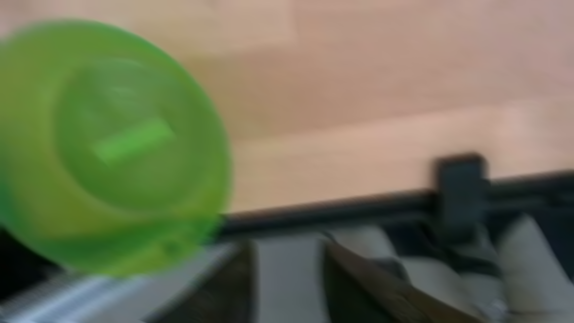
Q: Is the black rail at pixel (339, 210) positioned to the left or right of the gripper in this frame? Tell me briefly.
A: Confirmed: right.
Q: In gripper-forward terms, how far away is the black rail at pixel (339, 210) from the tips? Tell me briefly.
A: 3.9 in forward.
